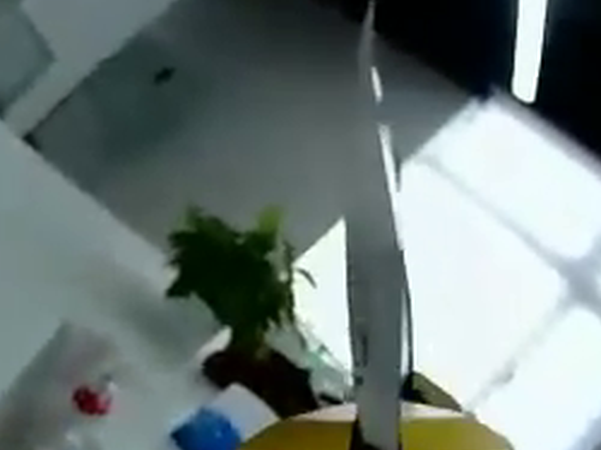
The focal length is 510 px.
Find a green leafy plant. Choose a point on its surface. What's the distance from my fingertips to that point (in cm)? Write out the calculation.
Where the fingertips would meet: pixel (349, 385), depth ~ 12.4 cm
Green leafy plant: pixel (241, 275), depth ~ 106.6 cm
Forward = object depth - fingertip depth = 106.6 - 12.4 = 94.2 cm
Right of the fingertips ~ -25.1 cm
Down from the fingertips ~ 13.7 cm
Total distance = sqrt(forward**2 + right**2 + down**2) = sqrt(94.2**2 + (-25.1)**2 + 13.7**2) = 98.4 cm
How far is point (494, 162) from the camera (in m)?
2.724
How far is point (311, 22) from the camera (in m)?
3.279
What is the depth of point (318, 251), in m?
2.570
